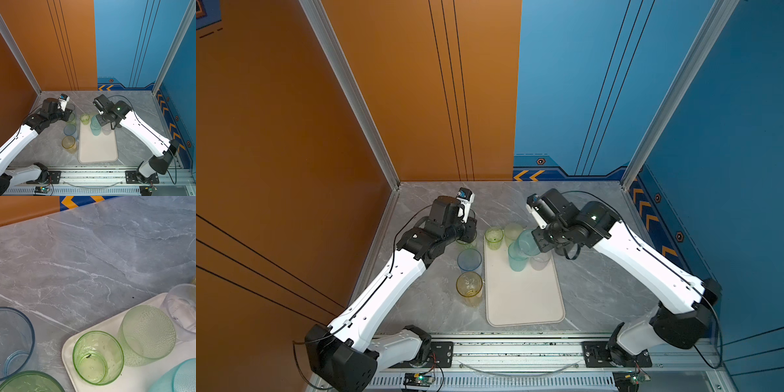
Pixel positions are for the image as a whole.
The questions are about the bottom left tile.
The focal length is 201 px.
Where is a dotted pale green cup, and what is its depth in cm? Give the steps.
Location: (148, 334)
Opposite edges: (137, 306), (154, 361)
Apparent size = √((154 - 137)² + (361 - 306)²) = 58 px
Actual size ≈ 7.7 cm
Distance = focal length × actual size / apparent size = 201 × 7.7 / 58 = 26.7 cm
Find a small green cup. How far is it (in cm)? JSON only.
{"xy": [97, 358], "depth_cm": 35.9}
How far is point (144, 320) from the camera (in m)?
0.29
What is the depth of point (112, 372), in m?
0.33
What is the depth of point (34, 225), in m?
0.50
